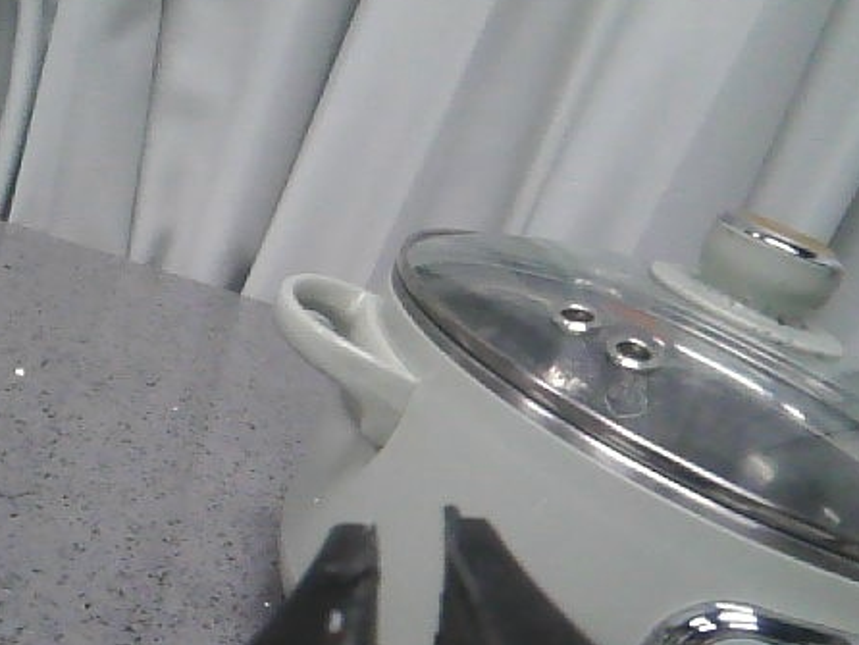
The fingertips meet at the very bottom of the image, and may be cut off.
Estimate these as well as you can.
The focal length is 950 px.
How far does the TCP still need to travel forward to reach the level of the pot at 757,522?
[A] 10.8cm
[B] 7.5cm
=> [A] 10.8cm
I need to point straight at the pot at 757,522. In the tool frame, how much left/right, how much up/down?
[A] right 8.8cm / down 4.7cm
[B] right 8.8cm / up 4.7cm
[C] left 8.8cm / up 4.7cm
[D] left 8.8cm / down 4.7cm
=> [A] right 8.8cm / down 4.7cm
